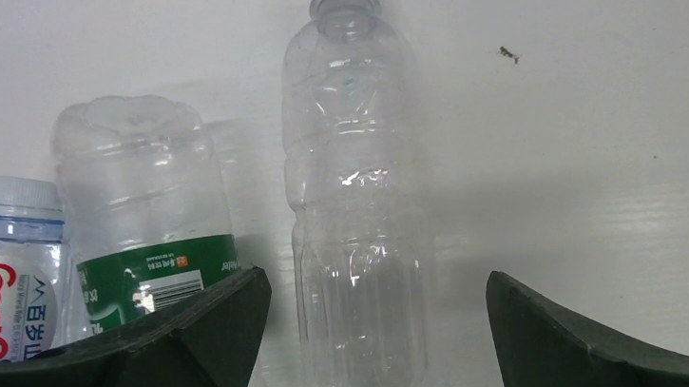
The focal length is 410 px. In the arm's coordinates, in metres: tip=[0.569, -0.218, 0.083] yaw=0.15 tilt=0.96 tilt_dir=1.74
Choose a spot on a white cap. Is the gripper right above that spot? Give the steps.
White cap: at (17, 197)
Going straight down, the gripper lands at: (384, 274)
Error right in the image ≈ -0.162 m
Error up in the image ≈ 0.035 m
Image right, in the arm's axes = (cos(yaw), sin(yaw)) = (cos(0.15), sin(0.15)) = (0.989, 0.149)
Image up, in the arm's axes = (-sin(yaw), cos(yaw)) = (-0.149, 0.989)
Move = error right × image right + error up × image up = -0.162 × (0.989, 0.149) + 0.035 × (-0.149, 0.989) = (-0.165, 0.010) m
Target = tip + move = (0.569, -0.218) + (-0.165, 0.010) = (0.404, -0.208) m
Length of the move = √((-0.165)² + 0.010²) = 0.165 m
Lined up (within 0.02 m)? 0.165 ≥ 0.02, so no
